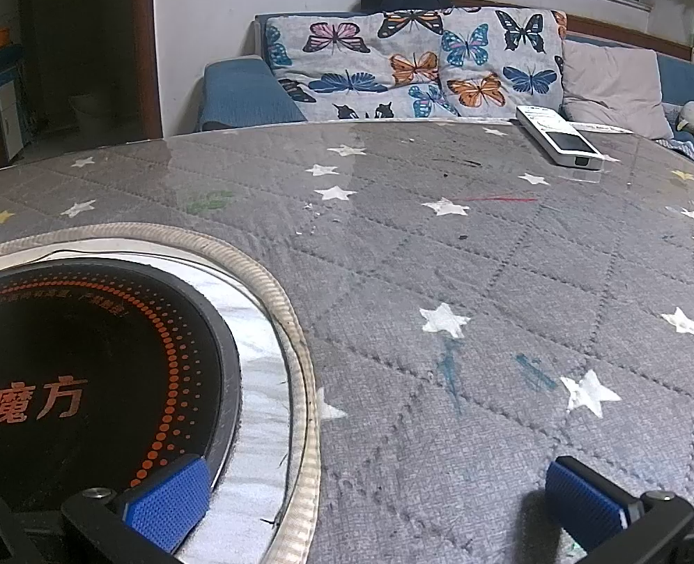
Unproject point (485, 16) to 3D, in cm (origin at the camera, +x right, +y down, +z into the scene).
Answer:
(48.2, -97.6, 165.5)

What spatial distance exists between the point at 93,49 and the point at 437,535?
12.869ft

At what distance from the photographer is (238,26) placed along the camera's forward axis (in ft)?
5.53

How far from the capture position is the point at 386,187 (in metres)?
0.33

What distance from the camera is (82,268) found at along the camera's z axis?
0.816 feet

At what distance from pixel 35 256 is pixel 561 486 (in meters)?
0.29

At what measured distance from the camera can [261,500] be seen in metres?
0.14

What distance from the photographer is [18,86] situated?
2.51 meters

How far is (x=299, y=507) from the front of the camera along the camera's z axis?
134 mm

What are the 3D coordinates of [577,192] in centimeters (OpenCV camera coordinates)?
(16.4, -6.8, 34.4)

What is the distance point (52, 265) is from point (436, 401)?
8.49 inches

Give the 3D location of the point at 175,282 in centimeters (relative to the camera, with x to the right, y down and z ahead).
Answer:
(-8.1, -0.1, 23.6)

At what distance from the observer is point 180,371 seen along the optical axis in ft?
0.61

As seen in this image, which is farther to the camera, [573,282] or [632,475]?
[573,282]

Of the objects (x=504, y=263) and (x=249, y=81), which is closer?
(x=504, y=263)

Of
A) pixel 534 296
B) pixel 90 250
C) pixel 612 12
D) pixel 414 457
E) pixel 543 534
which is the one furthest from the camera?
pixel 612 12

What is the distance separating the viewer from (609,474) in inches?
5.51

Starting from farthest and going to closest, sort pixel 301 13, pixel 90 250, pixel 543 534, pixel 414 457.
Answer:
1. pixel 301 13
2. pixel 90 250
3. pixel 414 457
4. pixel 543 534

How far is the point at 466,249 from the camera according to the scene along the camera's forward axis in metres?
0.26

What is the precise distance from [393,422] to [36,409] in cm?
13.3

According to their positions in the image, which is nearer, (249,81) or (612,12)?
(249,81)

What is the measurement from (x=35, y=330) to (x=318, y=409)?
141 millimetres

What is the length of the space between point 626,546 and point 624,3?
10.846ft
